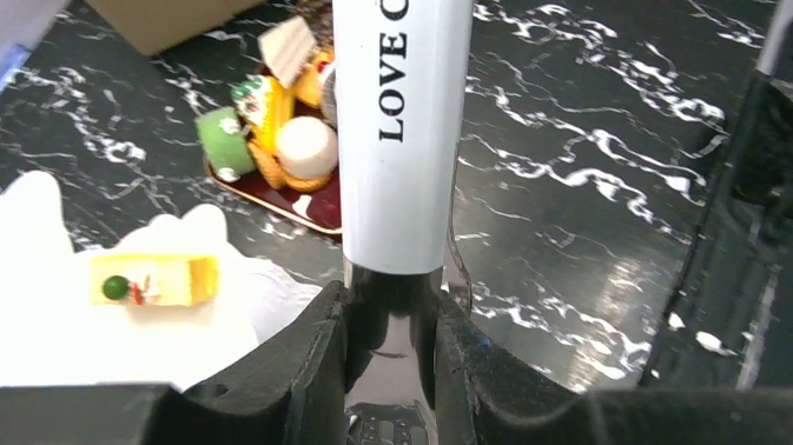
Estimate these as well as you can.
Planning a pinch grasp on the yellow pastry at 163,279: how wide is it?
about 2.9 centimeters
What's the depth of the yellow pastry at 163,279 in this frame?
about 29.0 centimeters
